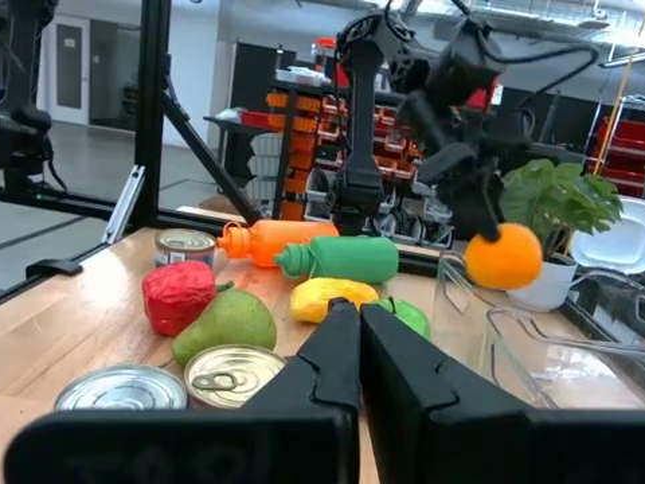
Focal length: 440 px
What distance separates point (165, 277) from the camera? Approximately 17.4 inches.
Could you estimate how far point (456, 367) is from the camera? About 2.8 inches from the camera.
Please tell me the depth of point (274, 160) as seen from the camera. Looks like 113.5 inches.
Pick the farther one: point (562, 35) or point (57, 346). Looks like point (562, 35).
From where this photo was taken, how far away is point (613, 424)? About 1.4 inches.
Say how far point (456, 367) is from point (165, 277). Just about 16.3 inches.
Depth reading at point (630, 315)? Depth: 23.9 inches.
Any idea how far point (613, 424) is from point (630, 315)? It comes to 27.8 inches.
